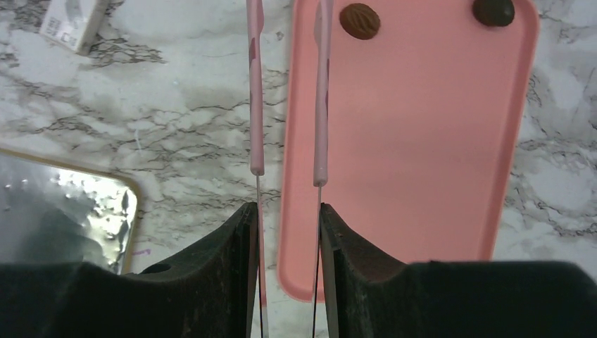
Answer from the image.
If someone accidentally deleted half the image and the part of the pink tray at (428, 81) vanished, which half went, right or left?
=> right
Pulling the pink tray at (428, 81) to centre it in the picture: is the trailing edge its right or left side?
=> right
